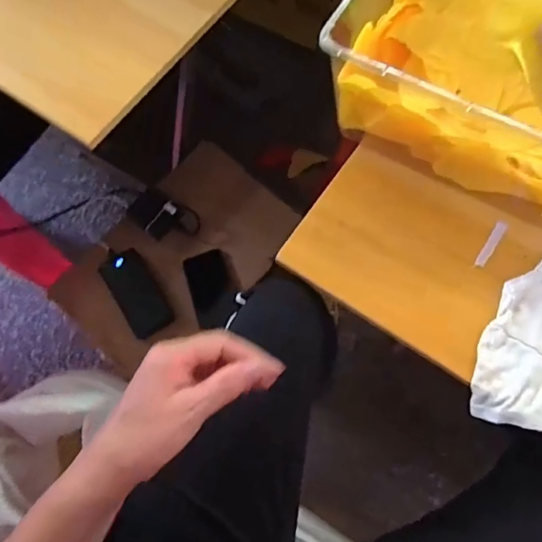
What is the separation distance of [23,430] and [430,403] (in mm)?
672

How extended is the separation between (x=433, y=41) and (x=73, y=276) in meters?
0.70

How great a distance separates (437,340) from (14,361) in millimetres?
884

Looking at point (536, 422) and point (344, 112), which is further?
point (344, 112)

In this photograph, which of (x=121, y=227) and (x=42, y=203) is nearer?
(x=121, y=227)

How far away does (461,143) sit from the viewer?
18.66 inches

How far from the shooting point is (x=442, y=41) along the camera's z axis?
51.9 centimetres

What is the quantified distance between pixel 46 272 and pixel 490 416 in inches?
30.32

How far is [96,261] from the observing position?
86.7cm

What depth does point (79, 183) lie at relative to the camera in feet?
3.79

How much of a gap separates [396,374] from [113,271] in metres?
0.55

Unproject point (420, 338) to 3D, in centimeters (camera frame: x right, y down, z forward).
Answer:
(14.6, 6.6, 46.7)

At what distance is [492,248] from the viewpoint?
507 mm

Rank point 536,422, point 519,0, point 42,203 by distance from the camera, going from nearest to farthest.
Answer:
point 519,0 < point 536,422 < point 42,203

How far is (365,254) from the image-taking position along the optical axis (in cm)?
50.2

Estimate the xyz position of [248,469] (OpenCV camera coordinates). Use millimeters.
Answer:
(-22, 191, 458)

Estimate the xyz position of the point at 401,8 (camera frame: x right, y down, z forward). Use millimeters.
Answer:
(139, -280, 508)

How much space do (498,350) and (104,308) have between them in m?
0.66

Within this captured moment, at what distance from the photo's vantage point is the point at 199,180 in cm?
96.5

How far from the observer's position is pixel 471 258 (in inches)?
19.76

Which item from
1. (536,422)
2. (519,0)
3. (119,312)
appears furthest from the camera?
(119,312)

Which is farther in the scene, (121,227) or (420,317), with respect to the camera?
(121,227)

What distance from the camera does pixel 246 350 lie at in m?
0.34
